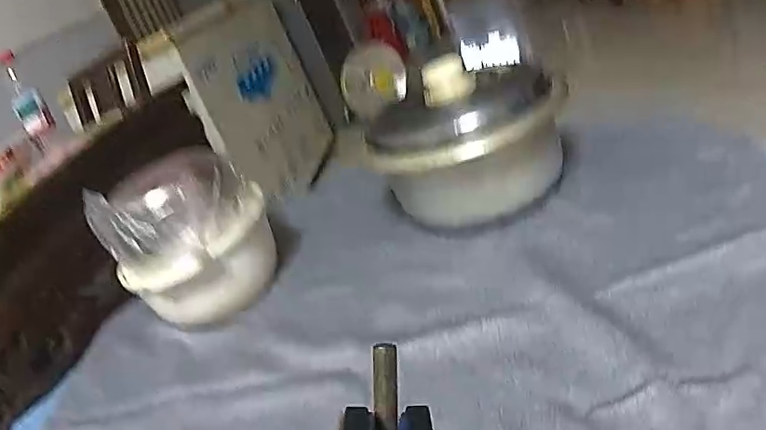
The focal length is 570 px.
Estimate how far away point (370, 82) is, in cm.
254.6
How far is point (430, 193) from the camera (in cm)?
52.3
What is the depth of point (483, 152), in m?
0.468
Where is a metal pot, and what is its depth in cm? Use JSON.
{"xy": [474, 152], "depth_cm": 46.9}
